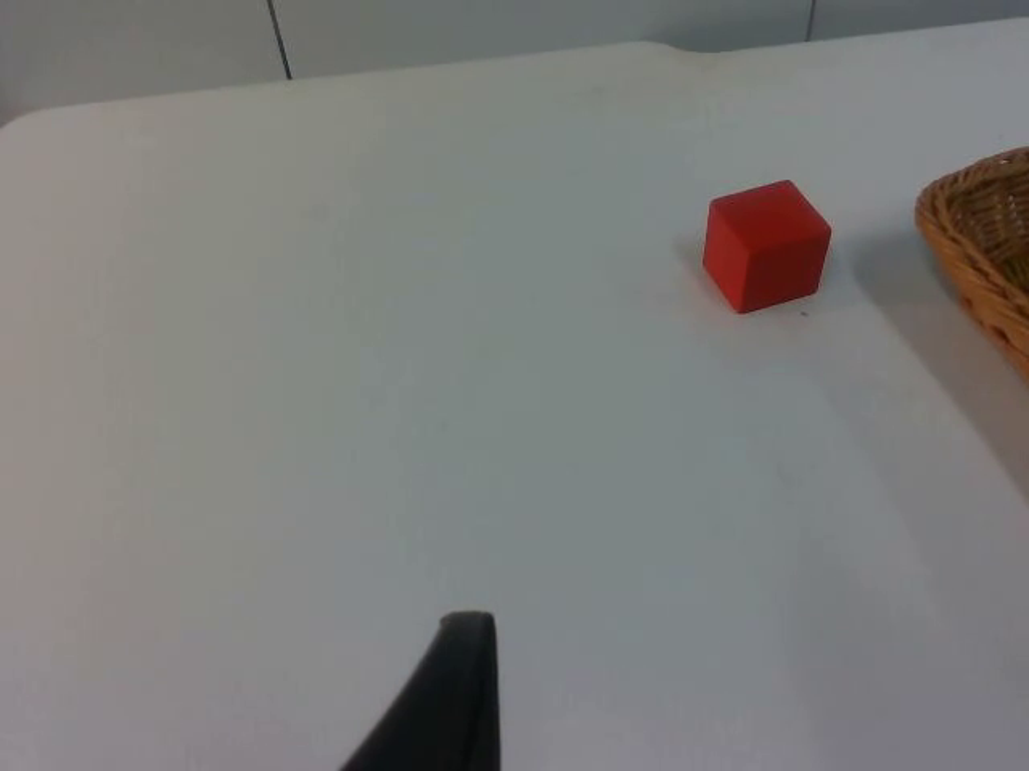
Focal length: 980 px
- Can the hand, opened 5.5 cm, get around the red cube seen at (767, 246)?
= no
